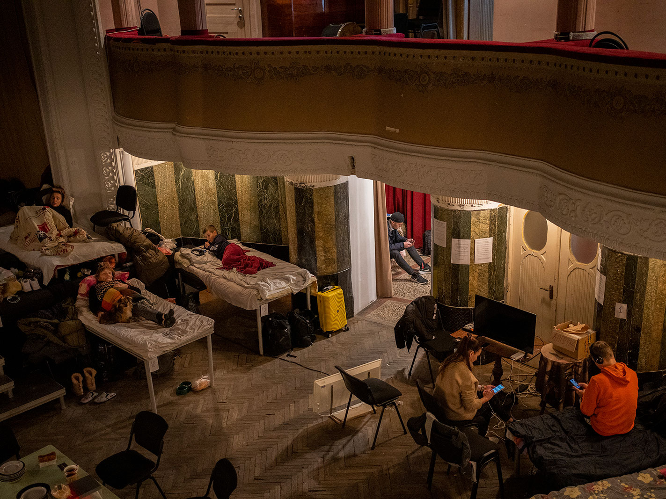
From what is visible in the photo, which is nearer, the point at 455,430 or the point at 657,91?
the point at 657,91

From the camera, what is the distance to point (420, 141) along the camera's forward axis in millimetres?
5784

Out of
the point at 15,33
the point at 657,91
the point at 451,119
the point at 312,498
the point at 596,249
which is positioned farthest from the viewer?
the point at 15,33

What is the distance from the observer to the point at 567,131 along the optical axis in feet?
15.7

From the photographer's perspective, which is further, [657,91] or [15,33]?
[15,33]

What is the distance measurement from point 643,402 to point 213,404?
5103 mm

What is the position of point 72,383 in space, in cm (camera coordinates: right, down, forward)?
(-341, 176, 860)

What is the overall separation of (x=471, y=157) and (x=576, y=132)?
1010 mm

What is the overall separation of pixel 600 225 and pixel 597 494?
262 cm

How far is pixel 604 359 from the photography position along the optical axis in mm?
6368

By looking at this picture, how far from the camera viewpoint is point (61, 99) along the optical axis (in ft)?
31.8

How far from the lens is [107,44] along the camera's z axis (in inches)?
310

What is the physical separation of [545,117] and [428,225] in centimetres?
815

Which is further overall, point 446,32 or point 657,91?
point 446,32

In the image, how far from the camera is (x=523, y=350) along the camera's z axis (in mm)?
7975

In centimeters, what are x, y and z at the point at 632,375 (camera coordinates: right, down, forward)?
(298, 126, 643)

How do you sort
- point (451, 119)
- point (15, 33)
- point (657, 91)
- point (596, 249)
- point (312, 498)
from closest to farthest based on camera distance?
point (657, 91) → point (451, 119) → point (312, 498) → point (596, 249) → point (15, 33)

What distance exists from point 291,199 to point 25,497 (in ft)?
18.5

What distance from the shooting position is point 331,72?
242 inches

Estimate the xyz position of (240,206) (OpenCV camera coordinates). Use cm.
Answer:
(-158, -73, 1116)

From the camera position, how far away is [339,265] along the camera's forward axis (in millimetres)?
10219

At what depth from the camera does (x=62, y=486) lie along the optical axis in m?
5.71

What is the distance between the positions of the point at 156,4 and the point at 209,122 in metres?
4.87
